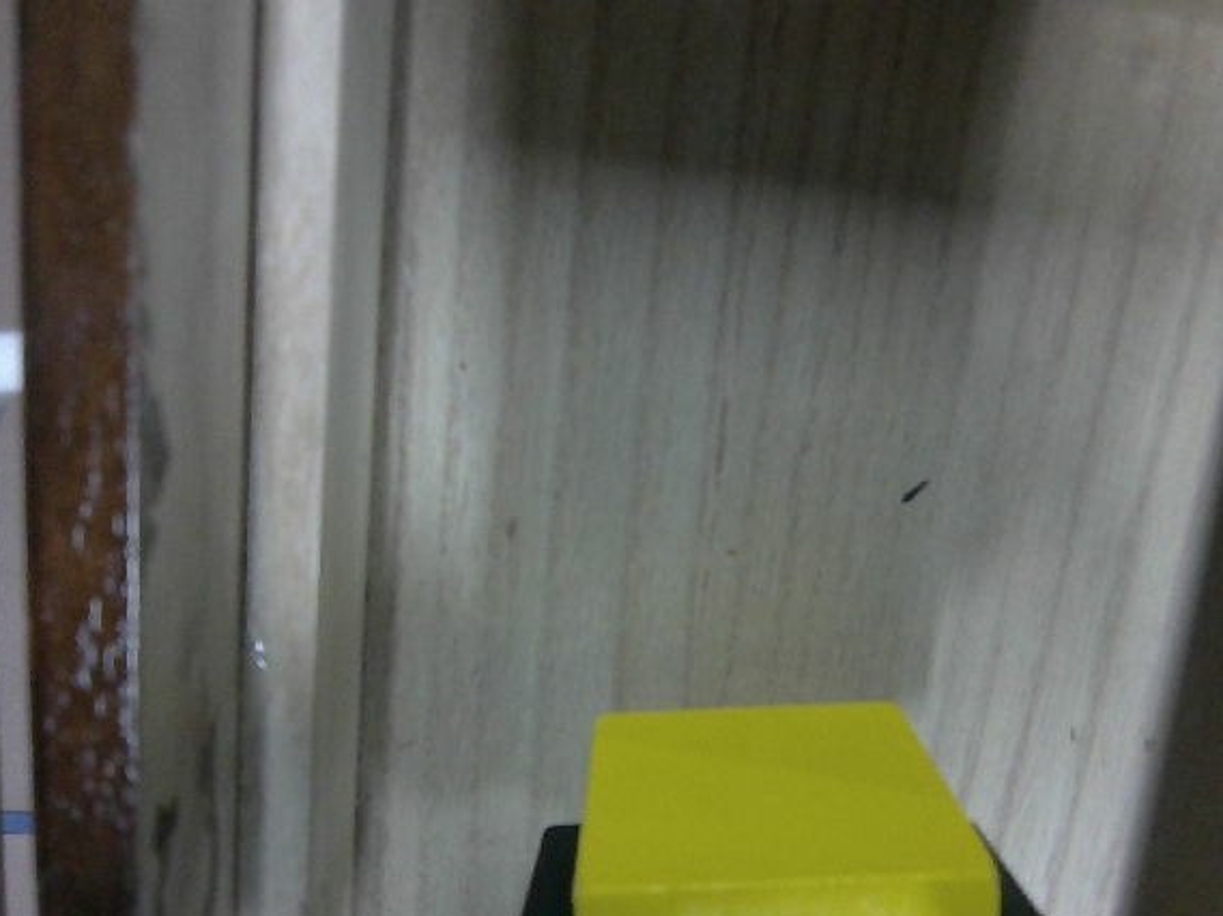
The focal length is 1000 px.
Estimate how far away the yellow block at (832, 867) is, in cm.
12.0
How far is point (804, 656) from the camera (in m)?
0.178
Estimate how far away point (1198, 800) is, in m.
0.200
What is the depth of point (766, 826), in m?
0.130
